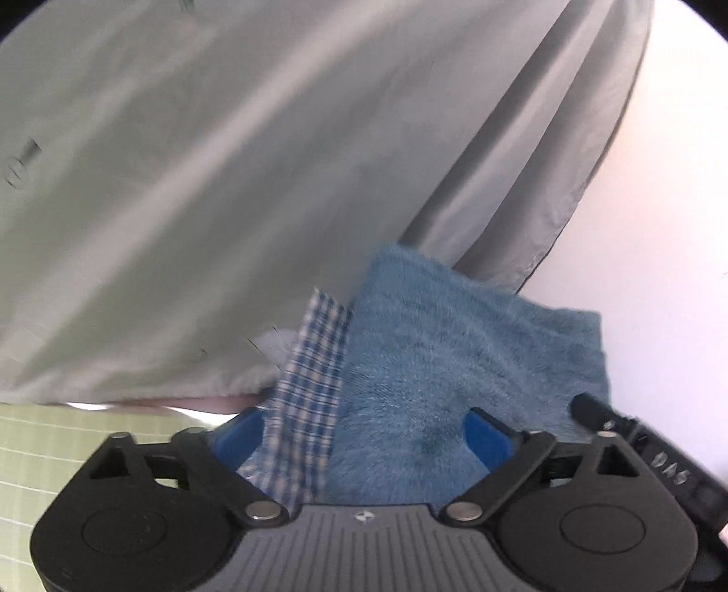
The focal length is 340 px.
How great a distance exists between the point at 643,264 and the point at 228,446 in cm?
38.3

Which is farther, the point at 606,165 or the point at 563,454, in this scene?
the point at 606,165

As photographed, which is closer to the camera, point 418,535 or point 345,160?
point 418,535

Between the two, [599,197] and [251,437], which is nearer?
[251,437]

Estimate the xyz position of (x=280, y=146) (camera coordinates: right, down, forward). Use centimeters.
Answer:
(-5.9, -12.8, 20.7)

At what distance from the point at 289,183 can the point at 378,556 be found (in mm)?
241

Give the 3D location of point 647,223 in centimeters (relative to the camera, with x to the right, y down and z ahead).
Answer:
(29.8, -11.2, 25.1)

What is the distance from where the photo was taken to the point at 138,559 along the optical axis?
38 millimetres

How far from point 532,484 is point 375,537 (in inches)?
1.65

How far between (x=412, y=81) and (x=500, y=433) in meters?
0.256

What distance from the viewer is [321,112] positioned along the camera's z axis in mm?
203

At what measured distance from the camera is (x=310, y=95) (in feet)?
0.625

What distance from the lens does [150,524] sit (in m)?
0.048

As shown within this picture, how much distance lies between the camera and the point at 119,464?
73mm

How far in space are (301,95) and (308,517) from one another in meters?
0.236

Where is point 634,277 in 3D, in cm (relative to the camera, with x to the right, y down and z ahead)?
(28.2, -5.5, 26.8)

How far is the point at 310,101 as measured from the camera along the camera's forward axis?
0.193 metres

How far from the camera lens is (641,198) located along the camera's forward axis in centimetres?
25.6

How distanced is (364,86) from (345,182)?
3.15 inches

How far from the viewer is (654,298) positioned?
246mm

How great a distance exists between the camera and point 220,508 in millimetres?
60

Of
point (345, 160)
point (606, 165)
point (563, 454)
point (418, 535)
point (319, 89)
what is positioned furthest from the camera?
point (606, 165)

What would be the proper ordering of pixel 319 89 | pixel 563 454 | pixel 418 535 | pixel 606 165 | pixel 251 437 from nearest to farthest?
pixel 418 535
pixel 563 454
pixel 251 437
pixel 319 89
pixel 606 165
